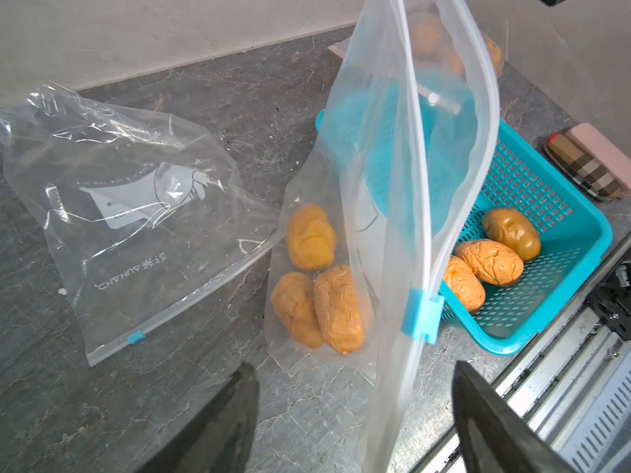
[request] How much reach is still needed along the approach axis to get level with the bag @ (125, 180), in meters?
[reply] 0.298
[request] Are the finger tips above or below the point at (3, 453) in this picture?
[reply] above
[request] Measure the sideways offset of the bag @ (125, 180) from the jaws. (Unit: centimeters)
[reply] 31.9 to the left
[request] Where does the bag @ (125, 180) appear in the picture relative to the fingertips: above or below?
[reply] above
